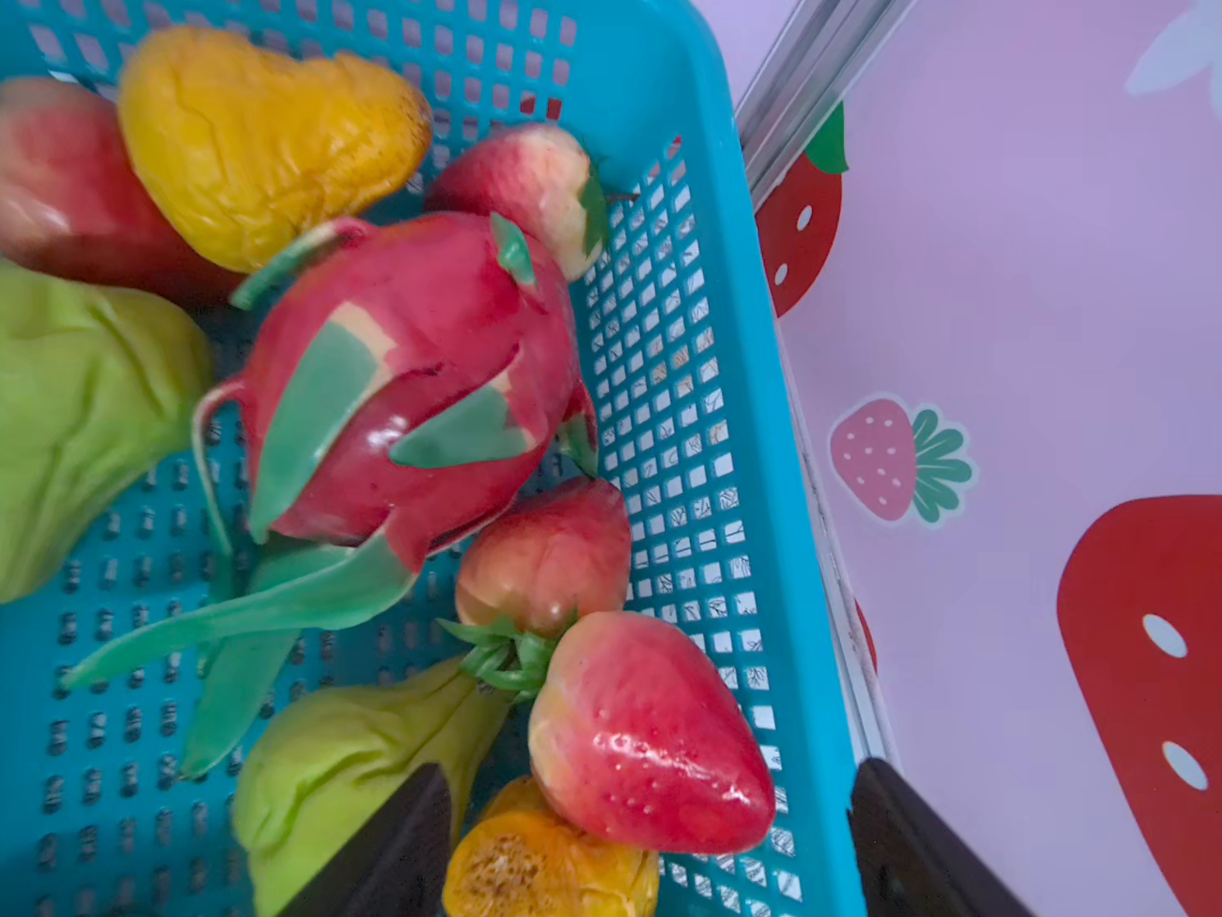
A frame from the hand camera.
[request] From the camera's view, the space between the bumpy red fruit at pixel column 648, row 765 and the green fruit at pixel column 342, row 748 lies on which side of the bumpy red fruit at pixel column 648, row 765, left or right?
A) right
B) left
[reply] B) left
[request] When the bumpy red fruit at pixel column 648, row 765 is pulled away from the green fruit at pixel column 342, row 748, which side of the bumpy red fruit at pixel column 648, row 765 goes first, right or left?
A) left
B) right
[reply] B) right
